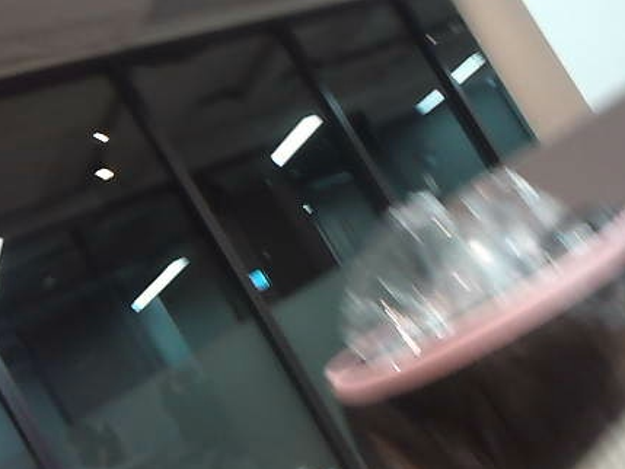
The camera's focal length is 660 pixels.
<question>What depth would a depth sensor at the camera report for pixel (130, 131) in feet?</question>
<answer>10.8</answer>
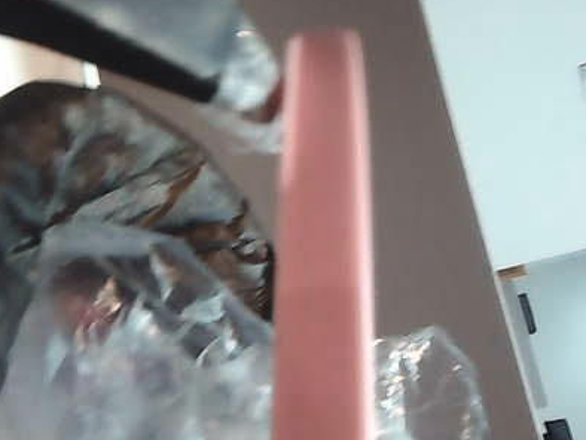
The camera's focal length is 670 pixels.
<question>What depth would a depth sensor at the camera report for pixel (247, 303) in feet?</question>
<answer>1.0</answer>
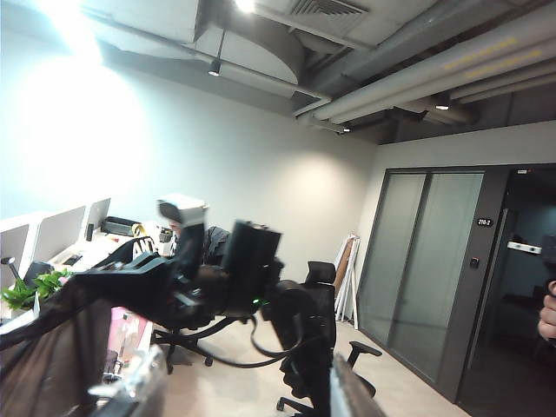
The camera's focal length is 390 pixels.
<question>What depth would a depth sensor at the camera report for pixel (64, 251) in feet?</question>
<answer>9.3</answer>
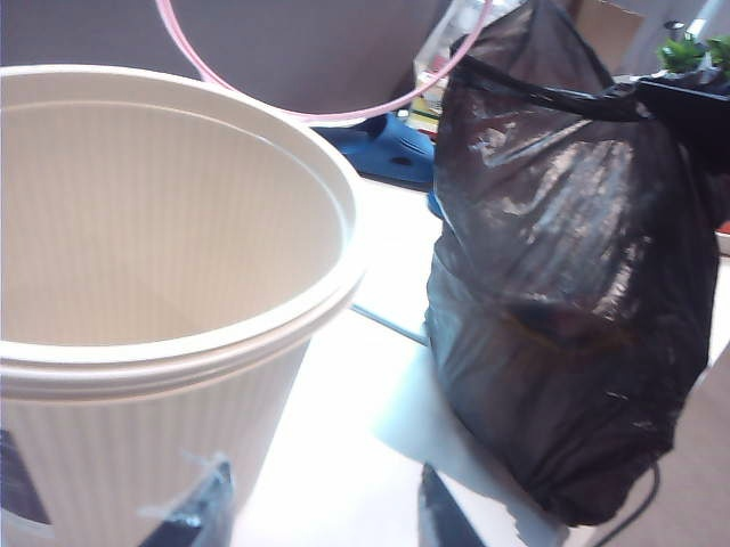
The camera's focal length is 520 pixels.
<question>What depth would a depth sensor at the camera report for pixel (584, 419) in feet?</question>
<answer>1.2</answer>
